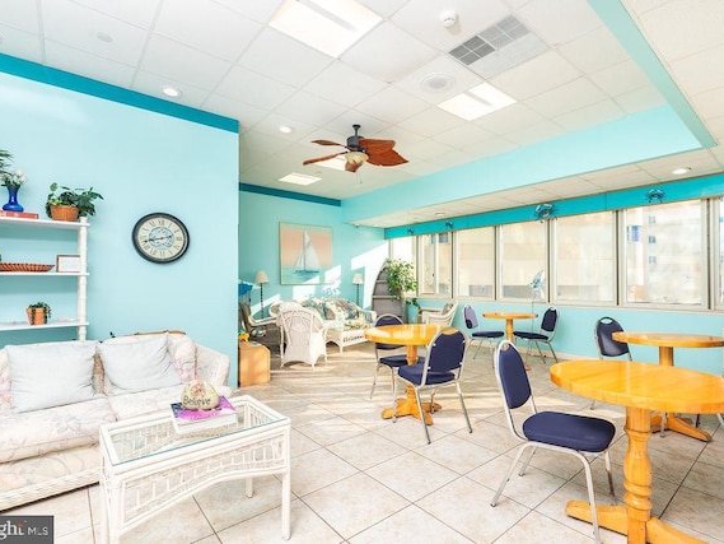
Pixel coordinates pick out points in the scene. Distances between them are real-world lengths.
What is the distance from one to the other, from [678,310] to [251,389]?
19.2ft

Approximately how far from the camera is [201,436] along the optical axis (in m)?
1.98

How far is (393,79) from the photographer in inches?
135

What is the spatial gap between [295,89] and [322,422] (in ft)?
10.6

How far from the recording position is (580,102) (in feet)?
12.2

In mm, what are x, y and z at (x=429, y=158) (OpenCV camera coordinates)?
(1022, -1706, 5565)

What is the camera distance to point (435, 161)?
18.6 ft

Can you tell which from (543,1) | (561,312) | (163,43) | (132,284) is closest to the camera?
(543,1)

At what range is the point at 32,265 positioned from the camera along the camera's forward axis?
325cm

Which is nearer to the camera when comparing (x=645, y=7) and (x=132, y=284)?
(x=645, y=7)

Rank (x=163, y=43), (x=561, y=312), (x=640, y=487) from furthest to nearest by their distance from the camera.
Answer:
(x=561, y=312)
(x=163, y=43)
(x=640, y=487)

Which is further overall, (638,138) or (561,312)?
(561,312)

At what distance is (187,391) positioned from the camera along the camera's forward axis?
210 cm

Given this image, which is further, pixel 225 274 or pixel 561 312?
pixel 561 312

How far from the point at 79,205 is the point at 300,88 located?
7.60 feet

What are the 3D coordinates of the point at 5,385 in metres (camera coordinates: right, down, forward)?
(-2.47, 0.79, 2.66)

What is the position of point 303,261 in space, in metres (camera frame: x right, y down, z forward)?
(-1.21, -0.21, 7.79)

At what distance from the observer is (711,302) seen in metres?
4.82

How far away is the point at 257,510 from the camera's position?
2156mm

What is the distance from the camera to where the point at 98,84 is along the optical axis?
12.2 ft

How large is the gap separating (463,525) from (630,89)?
398 cm

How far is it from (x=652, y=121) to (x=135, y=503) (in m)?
5.32

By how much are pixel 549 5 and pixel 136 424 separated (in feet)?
11.9
